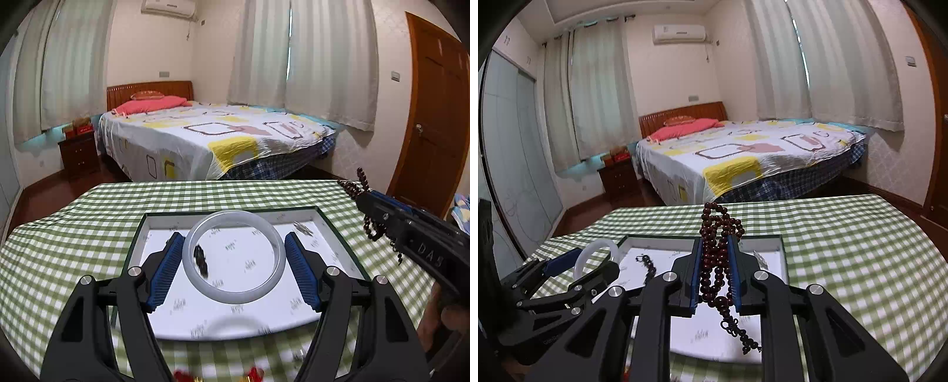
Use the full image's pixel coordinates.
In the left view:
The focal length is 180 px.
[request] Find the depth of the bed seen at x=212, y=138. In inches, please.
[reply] approx. 23.4 inches
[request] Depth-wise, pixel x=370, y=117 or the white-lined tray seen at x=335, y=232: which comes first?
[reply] the white-lined tray seen at x=335, y=232
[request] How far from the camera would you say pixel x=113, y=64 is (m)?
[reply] approx. 1.486 metres
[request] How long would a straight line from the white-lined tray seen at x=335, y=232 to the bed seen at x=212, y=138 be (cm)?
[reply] approx. 47.7 centimetres
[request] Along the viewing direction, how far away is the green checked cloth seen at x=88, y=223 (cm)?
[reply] approx. 28.9 centimetres
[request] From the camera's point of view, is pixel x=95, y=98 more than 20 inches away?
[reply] yes
